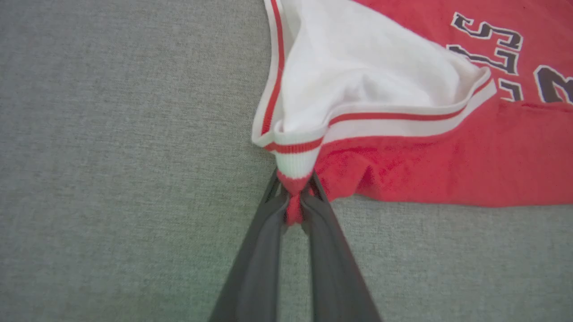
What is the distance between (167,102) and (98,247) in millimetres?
81

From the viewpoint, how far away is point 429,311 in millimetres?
112

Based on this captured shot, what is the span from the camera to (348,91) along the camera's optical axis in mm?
115

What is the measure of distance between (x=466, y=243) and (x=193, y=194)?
0.155 m

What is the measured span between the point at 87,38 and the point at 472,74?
243 mm

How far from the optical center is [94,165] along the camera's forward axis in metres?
0.111

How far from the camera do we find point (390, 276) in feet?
0.370

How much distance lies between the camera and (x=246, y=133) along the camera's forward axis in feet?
0.401

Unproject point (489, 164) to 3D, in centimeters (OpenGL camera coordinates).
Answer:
(12.8, -0.8, -13.2)

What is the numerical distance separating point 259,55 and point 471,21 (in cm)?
17.5

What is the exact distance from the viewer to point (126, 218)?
0.350ft

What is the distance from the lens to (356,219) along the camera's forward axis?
0.117 m

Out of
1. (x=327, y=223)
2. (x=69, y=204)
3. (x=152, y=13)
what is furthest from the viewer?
(x=152, y=13)

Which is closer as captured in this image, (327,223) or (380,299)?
(327,223)

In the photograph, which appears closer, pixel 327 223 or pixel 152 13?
pixel 327 223

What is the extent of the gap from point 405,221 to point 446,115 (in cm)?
6.5

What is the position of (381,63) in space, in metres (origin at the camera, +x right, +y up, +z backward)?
(0.055, 0.052, -0.125)

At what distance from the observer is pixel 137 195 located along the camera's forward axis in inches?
4.31

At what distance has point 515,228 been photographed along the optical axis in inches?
4.98

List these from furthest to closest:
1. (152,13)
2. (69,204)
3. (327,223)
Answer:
1. (152,13)
2. (69,204)
3. (327,223)

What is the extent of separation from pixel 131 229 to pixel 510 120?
24.1 centimetres

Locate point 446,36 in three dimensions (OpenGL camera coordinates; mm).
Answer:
(120, 87, -157)

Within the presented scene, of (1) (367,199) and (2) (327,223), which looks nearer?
(2) (327,223)
